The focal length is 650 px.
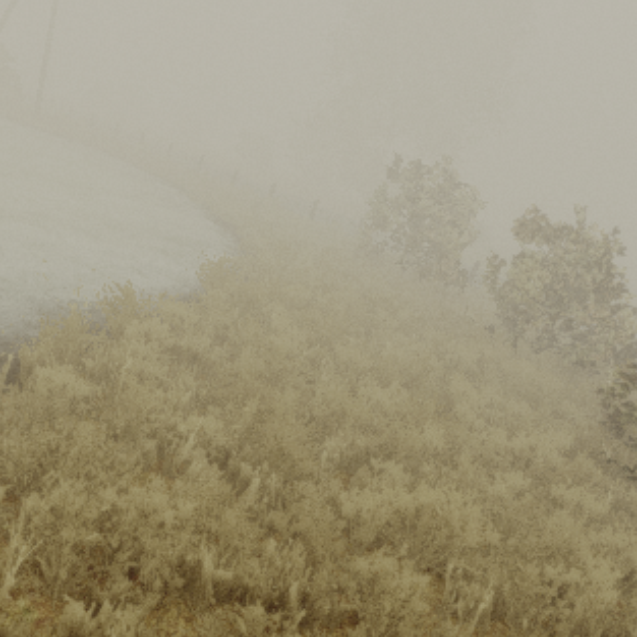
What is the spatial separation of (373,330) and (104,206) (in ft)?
31.3

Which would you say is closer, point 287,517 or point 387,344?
point 287,517

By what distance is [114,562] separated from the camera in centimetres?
381

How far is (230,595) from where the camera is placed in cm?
443

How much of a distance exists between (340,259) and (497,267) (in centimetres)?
405

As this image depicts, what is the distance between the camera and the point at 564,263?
1343cm

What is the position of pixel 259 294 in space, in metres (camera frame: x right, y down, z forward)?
(-0.96, -0.41, 10.44)

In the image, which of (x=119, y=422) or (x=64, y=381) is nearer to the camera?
(x=119, y=422)

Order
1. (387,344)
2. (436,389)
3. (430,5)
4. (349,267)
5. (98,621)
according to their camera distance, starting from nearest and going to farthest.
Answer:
(98,621) → (436,389) → (387,344) → (349,267) → (430,5)

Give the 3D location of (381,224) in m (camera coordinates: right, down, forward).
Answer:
(1.84, -2.80, 19.18)

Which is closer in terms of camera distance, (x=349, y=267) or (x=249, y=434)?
(x=249, y=434)

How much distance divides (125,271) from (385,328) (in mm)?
4968

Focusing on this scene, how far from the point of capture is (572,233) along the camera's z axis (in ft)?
42.7

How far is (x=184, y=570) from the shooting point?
13.8 feet

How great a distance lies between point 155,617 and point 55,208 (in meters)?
13.4

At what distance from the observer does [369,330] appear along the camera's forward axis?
40.1 feet

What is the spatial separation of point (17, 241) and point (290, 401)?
24.4 feet

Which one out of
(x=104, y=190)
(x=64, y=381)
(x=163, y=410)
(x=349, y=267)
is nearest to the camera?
(x=64, y=381)

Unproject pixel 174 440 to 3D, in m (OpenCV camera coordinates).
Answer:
(-1.27, 1.06, 5.70)
